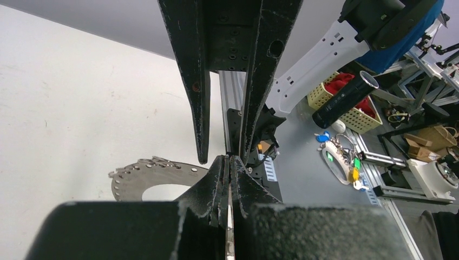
[INFO] the black cylinder at pixel (362, 85) est. width: 6 centimeters
[INFO] the green tag at pixel (356, 159) observed depth: 76 centimeters
